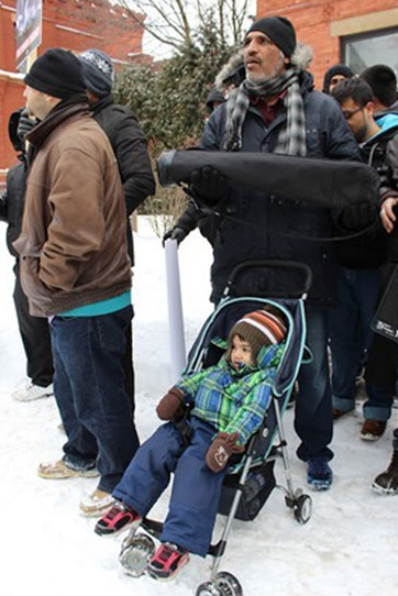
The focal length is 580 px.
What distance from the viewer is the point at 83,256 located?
2574mm

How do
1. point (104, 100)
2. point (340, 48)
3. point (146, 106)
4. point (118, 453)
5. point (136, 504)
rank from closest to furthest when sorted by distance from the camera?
point (136, 504), point (118, 453), point (104, 100), point (340, 48), point (146, 106)

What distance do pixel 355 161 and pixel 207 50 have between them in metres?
11.7

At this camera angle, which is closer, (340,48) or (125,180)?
(125,180)

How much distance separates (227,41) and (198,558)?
47.8 feet

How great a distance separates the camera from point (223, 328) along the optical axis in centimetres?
301

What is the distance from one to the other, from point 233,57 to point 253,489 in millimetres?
2183

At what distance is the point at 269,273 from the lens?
2921 mm

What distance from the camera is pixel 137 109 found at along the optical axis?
1441 cm

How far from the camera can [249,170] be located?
2661mm

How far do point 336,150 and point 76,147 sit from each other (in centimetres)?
125

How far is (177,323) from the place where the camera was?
3.45m

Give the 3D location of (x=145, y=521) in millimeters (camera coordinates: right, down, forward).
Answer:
(-227, 950, 2450)

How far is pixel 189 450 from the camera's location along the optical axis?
2436 mm

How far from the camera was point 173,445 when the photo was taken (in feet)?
8.24

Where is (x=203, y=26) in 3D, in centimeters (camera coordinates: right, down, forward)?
(11, -619, 1342)

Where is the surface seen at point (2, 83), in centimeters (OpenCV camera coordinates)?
(-635, -695, 1896)

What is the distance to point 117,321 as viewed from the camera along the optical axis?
2876mm

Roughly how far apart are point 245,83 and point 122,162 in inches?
33.5

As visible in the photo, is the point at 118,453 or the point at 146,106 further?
the point at 146,106

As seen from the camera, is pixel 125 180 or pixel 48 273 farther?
pixel 125 180

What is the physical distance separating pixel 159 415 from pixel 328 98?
175cm

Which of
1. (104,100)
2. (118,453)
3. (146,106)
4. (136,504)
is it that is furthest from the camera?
(146,106)
